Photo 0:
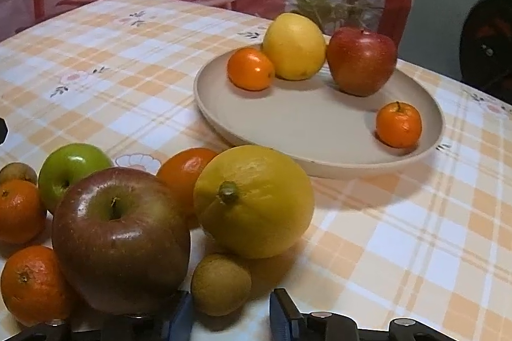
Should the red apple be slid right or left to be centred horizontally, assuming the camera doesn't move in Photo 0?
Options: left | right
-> left
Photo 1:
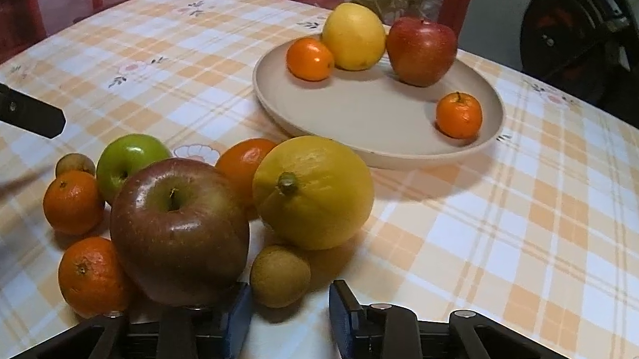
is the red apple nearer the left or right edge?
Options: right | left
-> right
